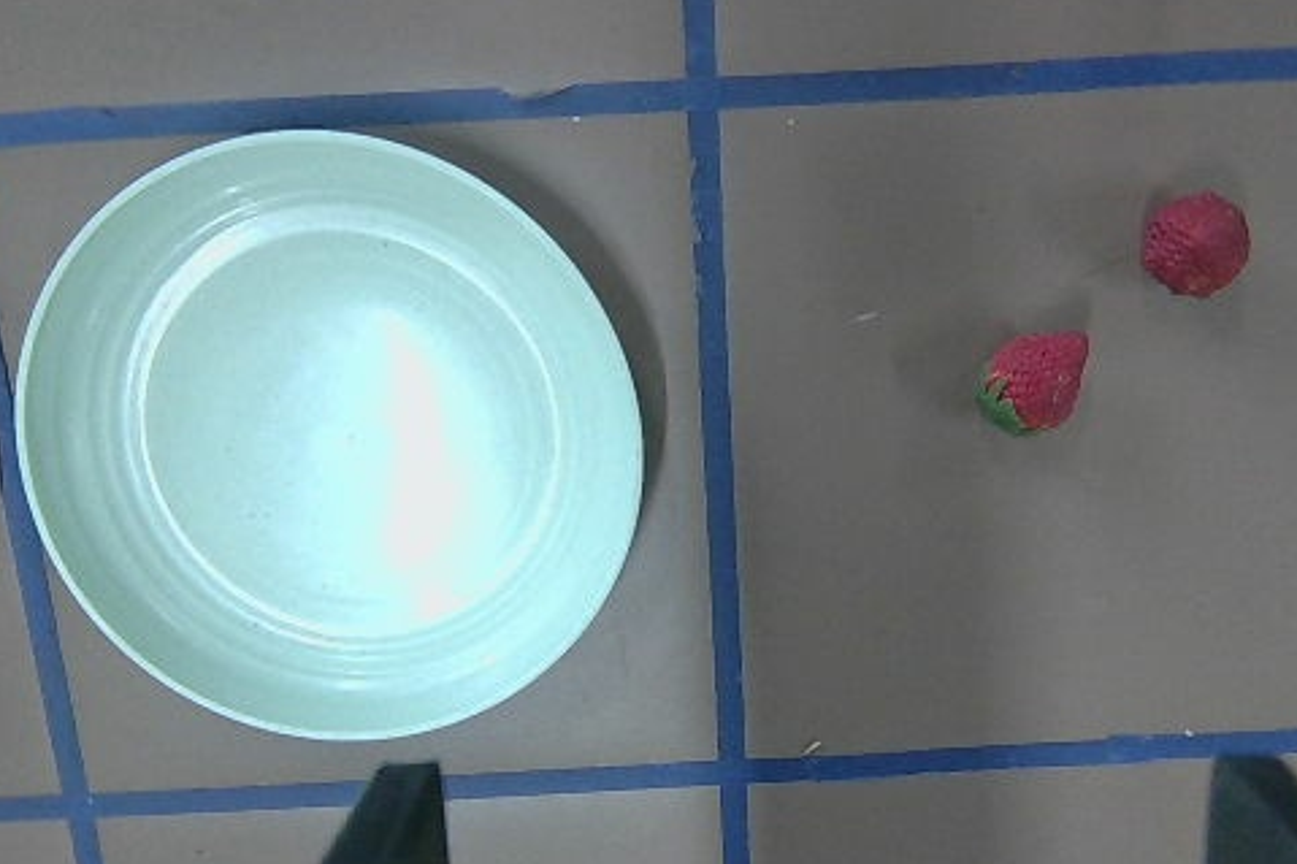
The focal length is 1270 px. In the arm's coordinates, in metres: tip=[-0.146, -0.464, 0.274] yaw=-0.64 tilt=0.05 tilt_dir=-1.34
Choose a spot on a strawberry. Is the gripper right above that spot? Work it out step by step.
Strawberry: at (1027, 394)
Where the gripper would land: (756, 399)
Gap right in the picture ≈ 0.085 m
Gap up in the picture ≈ 0.005 m
Picture right, in the arm's axes = (cos(yaw), sin(yaw)) = (cos(-0.64), sin(-0.64)) = (0.802, -0.597)
Picture up, in the arm's axes = (-sin(yaw), cos(yaw)) = (0.597, 0.802)
Move = gap right * picture right + gap up * picture up = 0.085 * (0.802, -0.597) + 0.005 * (0.597, 0.802) = (0.071, -0.047) m
Goal = tip + move = (-0.146, -0.464) + (0.071, -0.047) = (-0.075, -0.511) m
Length of the move = sqrt(0.071^2 + (-0.047)^2) = 0.085 m
Lined up (within 0.02 m)? 0.085 >= 0.02, so no
